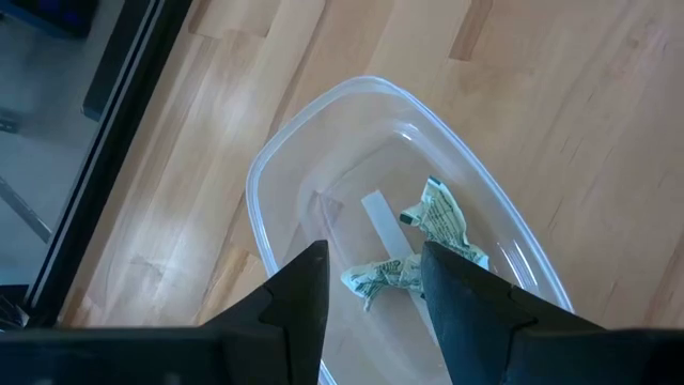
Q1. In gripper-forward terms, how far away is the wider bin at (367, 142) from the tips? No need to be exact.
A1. Roughly 9 centimeters.

